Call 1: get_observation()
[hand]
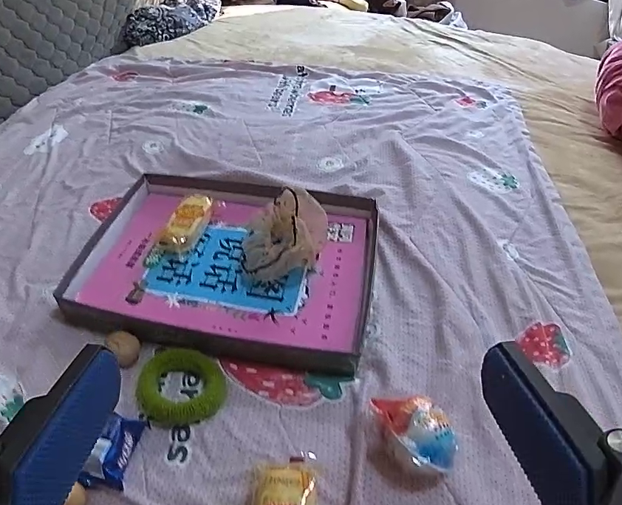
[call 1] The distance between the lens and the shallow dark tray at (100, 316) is 39.6 centimeters.
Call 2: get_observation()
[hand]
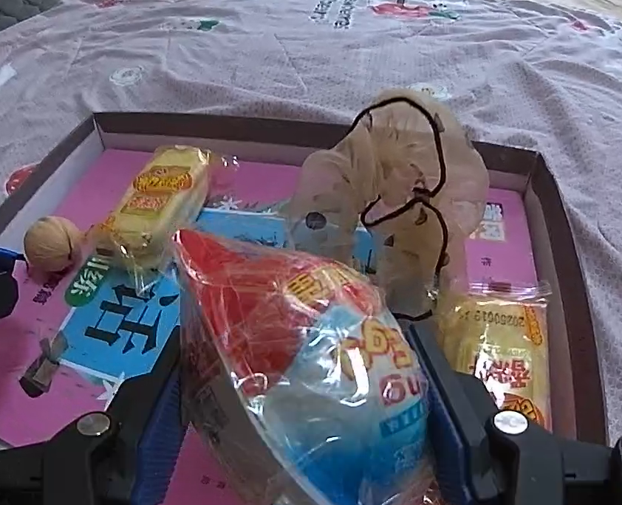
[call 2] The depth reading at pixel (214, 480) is 15.2 centimeters.
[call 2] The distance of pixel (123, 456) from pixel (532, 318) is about 14.3 centimeters.
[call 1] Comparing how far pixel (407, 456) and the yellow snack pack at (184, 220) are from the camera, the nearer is pixel (407, 456).
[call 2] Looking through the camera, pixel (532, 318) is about 15.5 centimeters away.
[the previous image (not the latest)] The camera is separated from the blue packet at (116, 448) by 29.4 centimeters.
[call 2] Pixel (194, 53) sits 40.4 centimeters from the camera.
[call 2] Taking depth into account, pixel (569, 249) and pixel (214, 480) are 18.3 centimeters apart.
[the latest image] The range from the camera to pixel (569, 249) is 19.1 centimeters.
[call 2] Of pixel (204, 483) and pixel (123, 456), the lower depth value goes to pixel (123, 456).
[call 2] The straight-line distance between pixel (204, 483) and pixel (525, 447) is 12.4 centimeters.
